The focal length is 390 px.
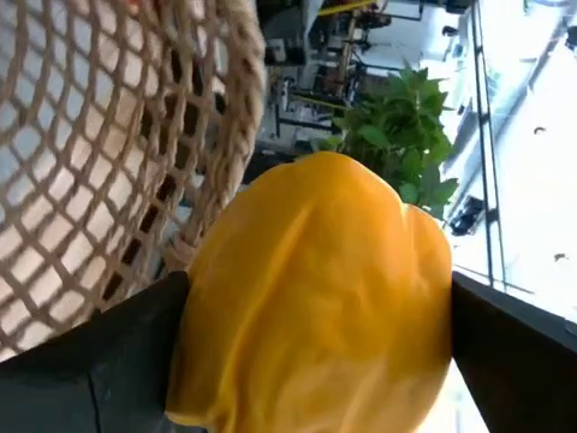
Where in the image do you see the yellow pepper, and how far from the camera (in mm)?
(313, 295), 84 mm

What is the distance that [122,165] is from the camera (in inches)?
11.50

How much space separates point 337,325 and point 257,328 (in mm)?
17

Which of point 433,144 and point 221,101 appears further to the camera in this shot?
point 433,144

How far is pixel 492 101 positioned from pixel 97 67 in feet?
15.011

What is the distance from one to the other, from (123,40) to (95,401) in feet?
0.891

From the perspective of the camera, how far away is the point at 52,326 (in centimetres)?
24.7

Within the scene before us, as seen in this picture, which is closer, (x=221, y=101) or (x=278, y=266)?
(x=278, y=266)

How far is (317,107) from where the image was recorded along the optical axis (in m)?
4.954

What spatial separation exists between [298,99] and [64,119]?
4863mm

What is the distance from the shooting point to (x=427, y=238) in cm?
9.7

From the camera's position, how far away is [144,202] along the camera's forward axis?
279mm

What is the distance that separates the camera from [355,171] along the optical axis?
9.4 centimetres

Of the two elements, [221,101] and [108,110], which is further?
[108,110]

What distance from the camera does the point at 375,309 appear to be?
8.6cm

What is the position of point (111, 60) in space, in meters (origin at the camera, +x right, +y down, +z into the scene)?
(-0.130, -0.114, 0.281)

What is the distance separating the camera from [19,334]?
0.241 m

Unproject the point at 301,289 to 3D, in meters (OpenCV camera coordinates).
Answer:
(0.003, 0.016, 0.084)
